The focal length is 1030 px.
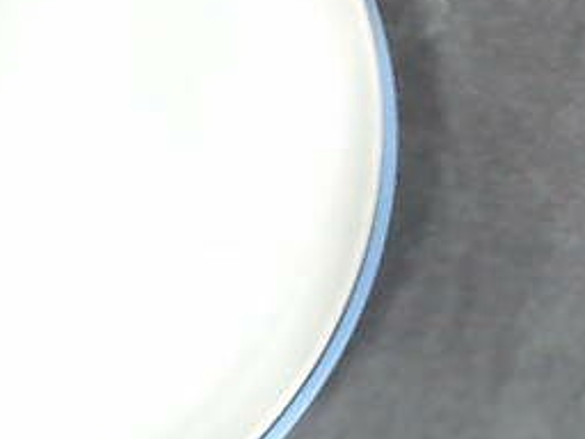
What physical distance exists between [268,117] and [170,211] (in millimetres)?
34

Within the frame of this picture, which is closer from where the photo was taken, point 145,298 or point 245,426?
point 245,426

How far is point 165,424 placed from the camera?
0.24m

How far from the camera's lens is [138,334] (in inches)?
9.95

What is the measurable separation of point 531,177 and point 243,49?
0.251 feet

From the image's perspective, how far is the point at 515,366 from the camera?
0.25 metres

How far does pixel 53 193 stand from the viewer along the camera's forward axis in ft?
0.86

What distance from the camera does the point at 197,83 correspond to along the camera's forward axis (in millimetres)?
263

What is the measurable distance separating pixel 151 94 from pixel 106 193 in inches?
1.09

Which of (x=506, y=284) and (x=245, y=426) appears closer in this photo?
(x=245, y=426)

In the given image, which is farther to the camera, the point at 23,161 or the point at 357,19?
the point at 23,161

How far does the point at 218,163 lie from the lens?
0.26 meters

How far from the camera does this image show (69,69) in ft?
0.87

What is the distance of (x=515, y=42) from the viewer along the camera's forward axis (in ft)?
0.86

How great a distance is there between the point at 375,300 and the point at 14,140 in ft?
0.33

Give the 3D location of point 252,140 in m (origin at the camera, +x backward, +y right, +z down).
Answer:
(-0.258, -0.010, -0.019)

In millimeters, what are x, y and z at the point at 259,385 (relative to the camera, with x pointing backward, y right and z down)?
(-235, -7, 38)

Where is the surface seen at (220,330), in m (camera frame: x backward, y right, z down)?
(-0.249, -0.017, 0.027)

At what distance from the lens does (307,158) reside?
0.25 meters

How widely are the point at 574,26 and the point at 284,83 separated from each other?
0.230 feet

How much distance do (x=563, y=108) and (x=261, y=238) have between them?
78mm
